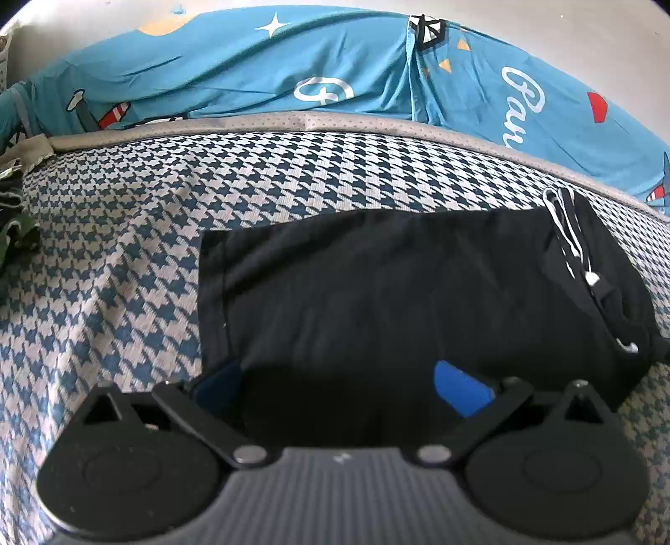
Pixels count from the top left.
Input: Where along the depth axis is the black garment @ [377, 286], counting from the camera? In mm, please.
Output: approx. 193 mm
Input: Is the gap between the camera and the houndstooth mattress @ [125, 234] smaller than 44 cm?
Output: yes
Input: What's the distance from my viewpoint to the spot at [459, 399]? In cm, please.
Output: approx. 10.8 cm
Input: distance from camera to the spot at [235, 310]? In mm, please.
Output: approx. 174 mm
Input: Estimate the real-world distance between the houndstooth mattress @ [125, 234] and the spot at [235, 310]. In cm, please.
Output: approx. 12.5 cm
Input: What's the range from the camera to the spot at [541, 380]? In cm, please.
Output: approx. 16.2 cm
